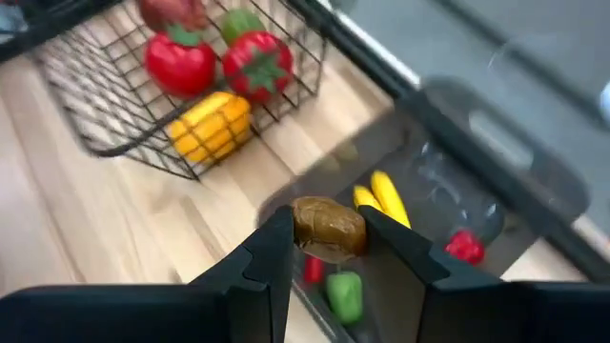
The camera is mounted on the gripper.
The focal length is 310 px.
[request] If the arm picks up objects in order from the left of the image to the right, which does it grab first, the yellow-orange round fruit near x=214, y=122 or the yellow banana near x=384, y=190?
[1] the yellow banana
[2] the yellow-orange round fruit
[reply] 2
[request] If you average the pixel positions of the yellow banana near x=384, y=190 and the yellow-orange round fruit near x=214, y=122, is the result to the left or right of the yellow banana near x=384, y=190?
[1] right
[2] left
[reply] 2
